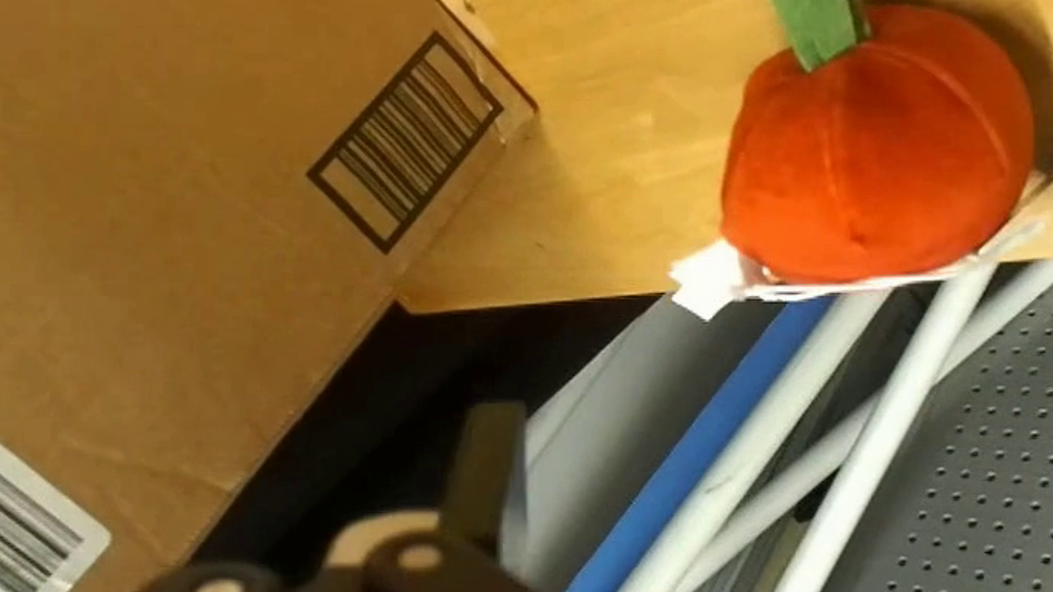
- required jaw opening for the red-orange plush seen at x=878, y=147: 0.079 metres
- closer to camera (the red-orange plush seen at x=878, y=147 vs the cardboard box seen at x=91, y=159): The red-orange plush
